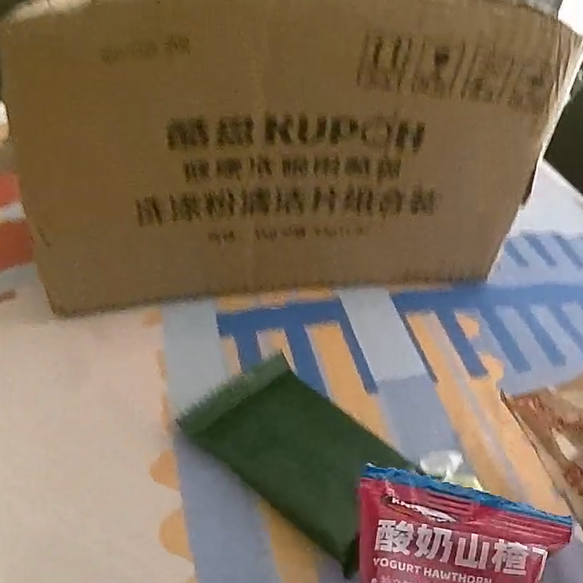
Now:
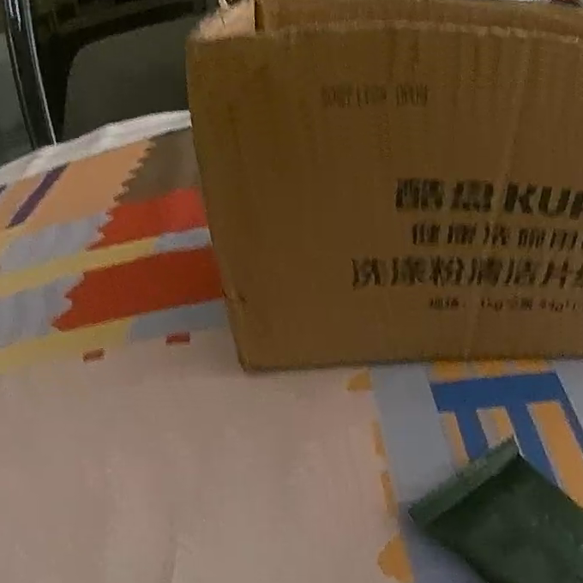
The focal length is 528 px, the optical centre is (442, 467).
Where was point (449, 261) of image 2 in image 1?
[221, 195]
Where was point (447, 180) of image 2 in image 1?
[210, 118]
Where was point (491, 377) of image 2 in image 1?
[275, 306]
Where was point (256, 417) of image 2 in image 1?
[61, 356]
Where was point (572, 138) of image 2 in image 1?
[323, 69]
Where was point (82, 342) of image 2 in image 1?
out of view
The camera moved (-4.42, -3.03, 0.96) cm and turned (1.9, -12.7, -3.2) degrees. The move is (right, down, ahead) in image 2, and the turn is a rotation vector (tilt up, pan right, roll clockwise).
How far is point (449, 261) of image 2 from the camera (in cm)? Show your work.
Match in image 1: (221, 195)
Lens distortion: too large to triangulate
Depth ~ 18.8 cm
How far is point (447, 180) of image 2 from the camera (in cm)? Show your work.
Match in image 1: (210, 118)
Lens distortion: too large to triangulate
Depth ~ 15.7 cm
